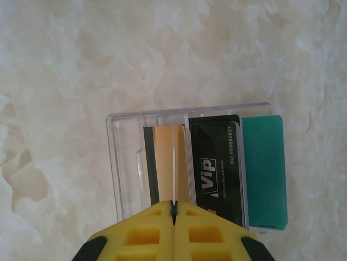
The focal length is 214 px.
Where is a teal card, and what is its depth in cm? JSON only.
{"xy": [263, 171], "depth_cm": 16.0}
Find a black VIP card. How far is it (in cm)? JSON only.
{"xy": [214, 168], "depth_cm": 16.3}
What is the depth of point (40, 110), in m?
0.162
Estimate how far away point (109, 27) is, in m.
0.178
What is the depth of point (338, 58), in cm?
28.6
